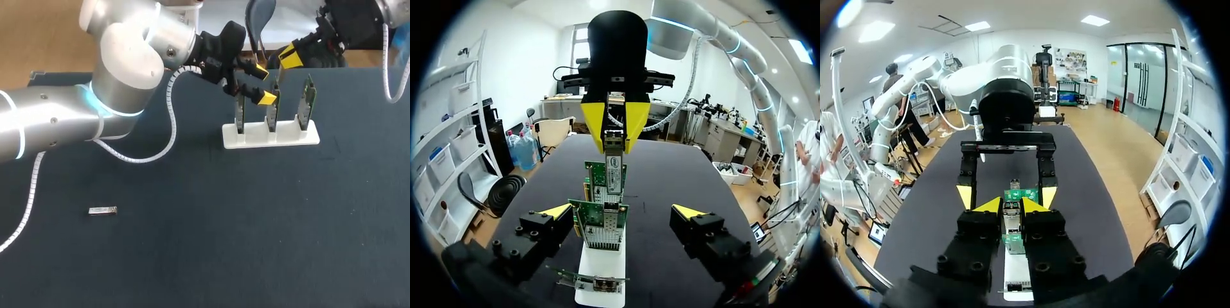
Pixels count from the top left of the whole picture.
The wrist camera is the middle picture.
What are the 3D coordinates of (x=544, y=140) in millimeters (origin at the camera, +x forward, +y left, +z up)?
(1294, 840, 176)

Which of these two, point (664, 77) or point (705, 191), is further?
point (705, 191)

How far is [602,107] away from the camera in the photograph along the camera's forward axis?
0.483 ft

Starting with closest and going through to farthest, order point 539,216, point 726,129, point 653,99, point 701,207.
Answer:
point 539,216
point 701,207
point 726,129
point 653,99

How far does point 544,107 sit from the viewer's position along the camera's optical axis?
2394 millimetres

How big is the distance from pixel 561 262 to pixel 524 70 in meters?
2.71

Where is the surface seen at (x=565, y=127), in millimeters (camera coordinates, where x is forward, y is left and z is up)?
(1334, 597, 309)

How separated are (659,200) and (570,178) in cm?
25.5

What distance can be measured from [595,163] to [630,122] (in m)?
0.09

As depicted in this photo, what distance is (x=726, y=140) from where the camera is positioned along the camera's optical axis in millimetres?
1457

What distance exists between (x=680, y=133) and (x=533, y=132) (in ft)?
8.85

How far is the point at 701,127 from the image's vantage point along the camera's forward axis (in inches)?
80.58

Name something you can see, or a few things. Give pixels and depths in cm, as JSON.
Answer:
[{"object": "small silver optical module", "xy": [613, 146], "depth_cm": 13.0}]

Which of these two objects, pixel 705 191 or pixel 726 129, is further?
pixel 726 129

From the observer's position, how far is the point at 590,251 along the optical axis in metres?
0.18

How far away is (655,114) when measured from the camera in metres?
2.59

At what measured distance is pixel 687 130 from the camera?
2455mm

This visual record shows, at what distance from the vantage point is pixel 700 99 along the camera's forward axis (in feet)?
7.84
